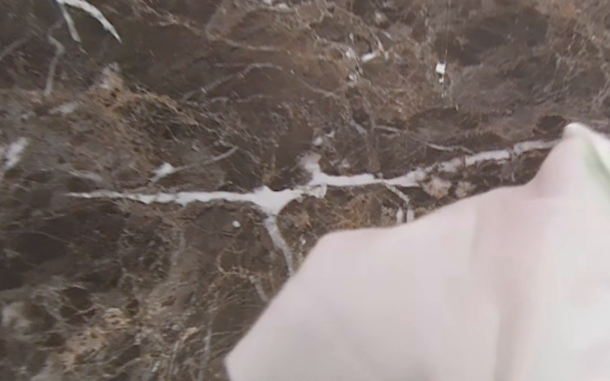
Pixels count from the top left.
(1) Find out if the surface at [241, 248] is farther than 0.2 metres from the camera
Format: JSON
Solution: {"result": true}
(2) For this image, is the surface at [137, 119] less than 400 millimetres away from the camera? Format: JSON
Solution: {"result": true}
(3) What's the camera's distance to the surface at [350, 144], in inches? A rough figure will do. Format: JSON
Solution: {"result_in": 11}
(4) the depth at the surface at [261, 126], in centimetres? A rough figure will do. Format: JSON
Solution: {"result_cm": 29}
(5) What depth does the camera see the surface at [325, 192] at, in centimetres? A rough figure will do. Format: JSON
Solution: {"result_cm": 27}
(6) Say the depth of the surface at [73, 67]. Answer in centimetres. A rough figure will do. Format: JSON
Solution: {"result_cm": 33}
